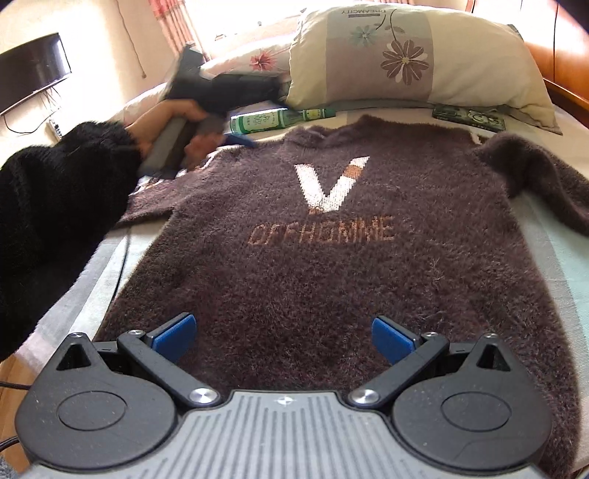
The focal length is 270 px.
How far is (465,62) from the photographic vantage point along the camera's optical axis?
14.69 inches

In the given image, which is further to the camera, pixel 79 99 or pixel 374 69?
pixel 79 99

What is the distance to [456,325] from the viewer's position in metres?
0.162

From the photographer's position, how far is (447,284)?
18.7 cm

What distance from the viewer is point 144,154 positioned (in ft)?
0.814

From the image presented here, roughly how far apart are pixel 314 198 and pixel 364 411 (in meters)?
0.283

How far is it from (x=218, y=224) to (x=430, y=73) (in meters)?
0.519

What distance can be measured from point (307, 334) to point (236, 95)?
0.267 metres

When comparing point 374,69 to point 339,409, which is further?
point 374,69

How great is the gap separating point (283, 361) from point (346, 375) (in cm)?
4.7

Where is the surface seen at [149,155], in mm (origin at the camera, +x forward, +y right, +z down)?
(251, -144, -102)

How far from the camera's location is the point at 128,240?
384mm

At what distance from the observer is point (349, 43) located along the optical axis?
45.9cm

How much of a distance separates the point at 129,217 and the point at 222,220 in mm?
208

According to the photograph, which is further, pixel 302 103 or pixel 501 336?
pixel 302 103

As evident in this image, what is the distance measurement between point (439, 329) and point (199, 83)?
13.17 inches

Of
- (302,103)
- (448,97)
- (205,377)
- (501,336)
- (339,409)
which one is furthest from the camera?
(302,103)

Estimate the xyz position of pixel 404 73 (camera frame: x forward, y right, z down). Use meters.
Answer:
(0.444, 0.248, -0.374)

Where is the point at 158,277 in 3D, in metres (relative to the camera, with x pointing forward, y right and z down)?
(0.280, -0.141, 0.028)

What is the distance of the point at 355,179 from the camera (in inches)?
12.66

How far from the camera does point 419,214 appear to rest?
0.246 metres

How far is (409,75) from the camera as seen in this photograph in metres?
0.442

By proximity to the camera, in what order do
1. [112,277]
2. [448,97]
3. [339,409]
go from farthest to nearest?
[448,97]
[112,277]
[339,409]
